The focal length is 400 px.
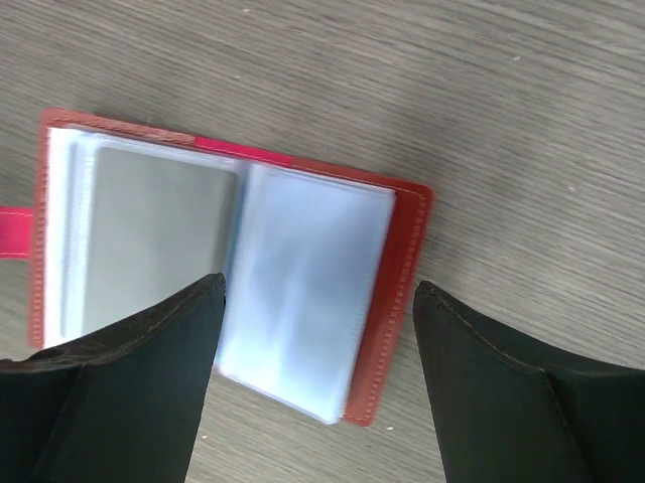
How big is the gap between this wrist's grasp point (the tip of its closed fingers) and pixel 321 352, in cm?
3.2

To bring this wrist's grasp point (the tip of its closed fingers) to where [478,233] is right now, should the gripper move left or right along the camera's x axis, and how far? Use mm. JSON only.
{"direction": "right", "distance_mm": 64}

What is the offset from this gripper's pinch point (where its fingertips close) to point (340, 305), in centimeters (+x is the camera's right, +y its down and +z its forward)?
(0.9, 0.8, 0.7)

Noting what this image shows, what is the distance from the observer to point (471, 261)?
0.159 m

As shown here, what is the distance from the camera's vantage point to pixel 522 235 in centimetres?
15.4

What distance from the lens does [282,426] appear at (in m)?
0.188

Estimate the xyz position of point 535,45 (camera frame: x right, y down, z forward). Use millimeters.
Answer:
(77, -71, 142)

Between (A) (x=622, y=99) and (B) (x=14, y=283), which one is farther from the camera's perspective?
(B) (x=14, y=283)

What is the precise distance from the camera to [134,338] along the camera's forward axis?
0.087 metres

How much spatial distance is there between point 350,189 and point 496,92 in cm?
6.6

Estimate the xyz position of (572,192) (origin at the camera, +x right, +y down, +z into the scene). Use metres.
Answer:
(0.094, -0.018, 0.148)

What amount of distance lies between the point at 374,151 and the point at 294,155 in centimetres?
3.3

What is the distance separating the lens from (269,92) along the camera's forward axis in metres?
0.162

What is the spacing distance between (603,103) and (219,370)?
18.8cm

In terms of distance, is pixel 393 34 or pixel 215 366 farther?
pixel 215 366

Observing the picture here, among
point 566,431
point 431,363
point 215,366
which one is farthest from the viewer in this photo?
point 215,366

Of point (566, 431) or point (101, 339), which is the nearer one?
point (566, 431)

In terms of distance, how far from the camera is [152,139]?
166mm

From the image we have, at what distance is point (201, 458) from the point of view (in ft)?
0.654

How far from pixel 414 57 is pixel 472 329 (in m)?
0.107

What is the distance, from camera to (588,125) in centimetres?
14.3

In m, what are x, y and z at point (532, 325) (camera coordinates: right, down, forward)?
(0.085, 0.034, 0.160)

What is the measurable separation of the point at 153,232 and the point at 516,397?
0.140m

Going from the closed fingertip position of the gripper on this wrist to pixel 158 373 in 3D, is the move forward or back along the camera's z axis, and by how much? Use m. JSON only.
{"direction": "back", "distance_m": 0.057}

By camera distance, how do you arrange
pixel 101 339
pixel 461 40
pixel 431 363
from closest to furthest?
1. pixel 101 339
2. pixel 431 363
3. pixel 461 40

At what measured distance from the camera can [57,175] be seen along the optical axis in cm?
15.3

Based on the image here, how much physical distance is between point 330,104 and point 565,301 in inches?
4.83
